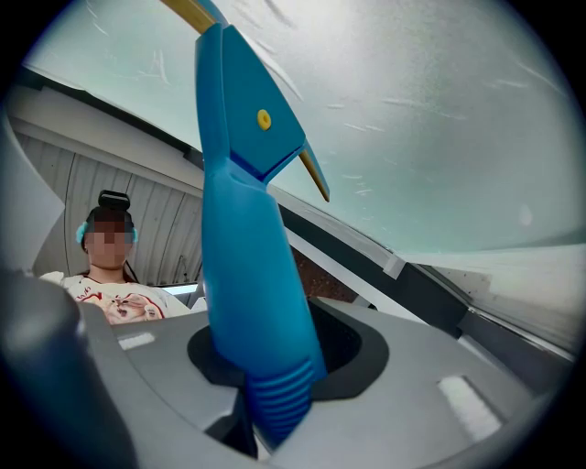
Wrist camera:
**Depth of the ribbed pale wall panel at [168, 220] from the viewer?
[A] 1.52 metres
[B] 2.88 metres
[C] 0.80 metres
[D] 0.42 metres**
[A]

**how much deeper in the frame is the point at [316, 289] than the point at [181, 152]
[A] 0.83 metres
[B] 0.31 metres
[C] 1.35 metres
[D] 0.51 metres**
[C]

**What is the Euclidean distance between the point at [302, 265] and the ribbed pale wall panel at [168, 220]?
[A] 1.38 metres
[B] 2.30 metres
[C] 0.83 metres
[D] 3.82 metres**
[B]

**depth from camera for the point at [175, 255]
[A] 12.25 metres
[B] 1.81 metres
[C] 3.43 metres
[D] 6.48 metres**
[B]

**From the camera, how far is the point at [200, 190]?
[A] 1.54 metres
[B] 0.21 metres
[C] 0.79 metres
[D] 0.41 metres**
[A]

